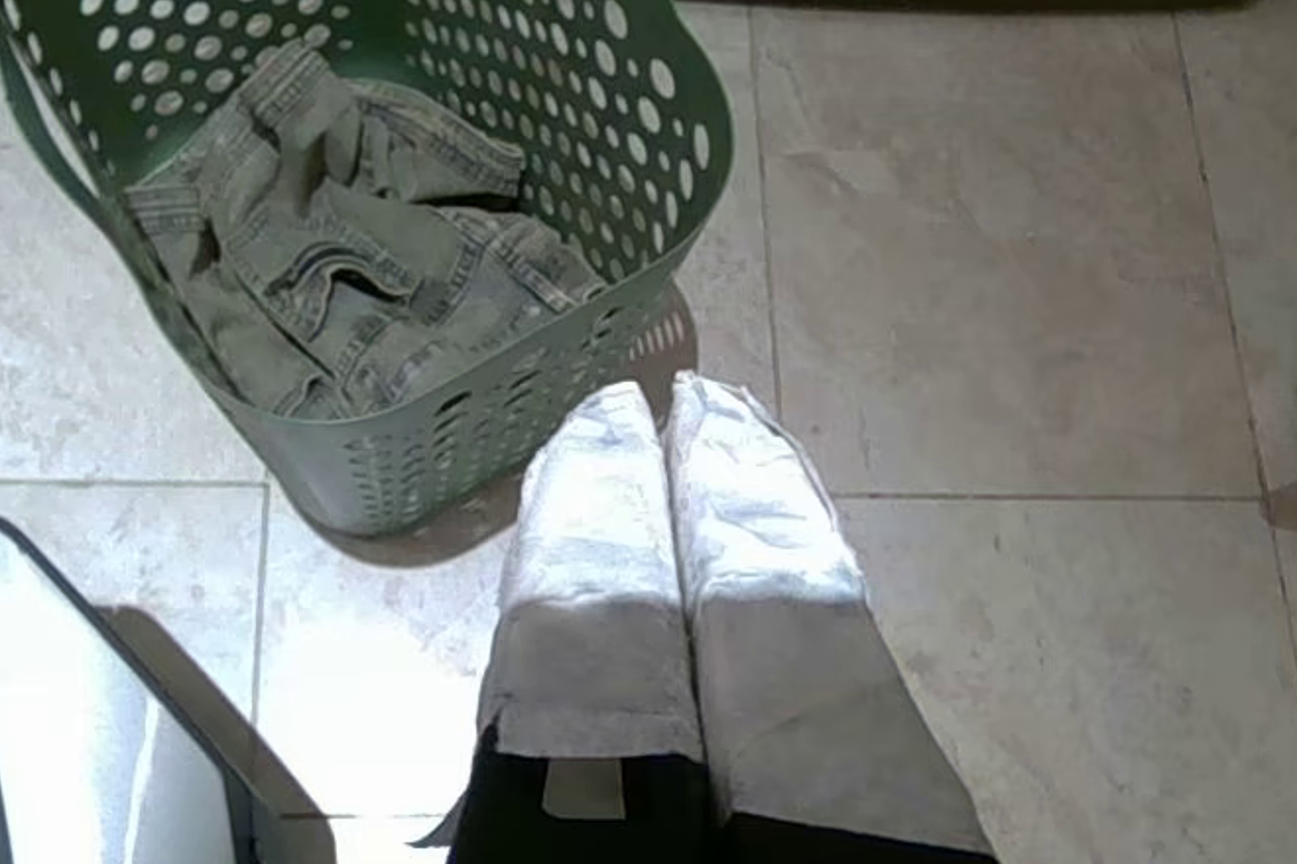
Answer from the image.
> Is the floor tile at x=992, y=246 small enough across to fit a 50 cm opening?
yep
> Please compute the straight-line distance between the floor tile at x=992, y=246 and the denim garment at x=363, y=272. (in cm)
44
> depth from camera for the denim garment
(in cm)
77
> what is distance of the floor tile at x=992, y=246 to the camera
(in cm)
88
